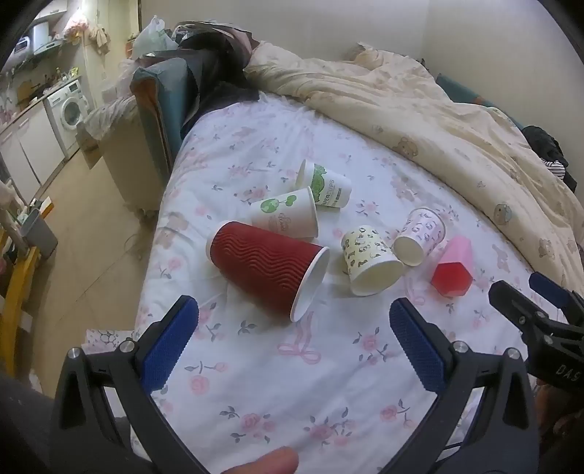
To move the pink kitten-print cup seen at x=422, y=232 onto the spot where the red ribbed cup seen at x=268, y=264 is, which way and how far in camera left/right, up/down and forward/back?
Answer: 201 mm left, then 30 mm down, then 64 mm back
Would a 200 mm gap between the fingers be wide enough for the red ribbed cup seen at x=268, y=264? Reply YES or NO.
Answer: YES
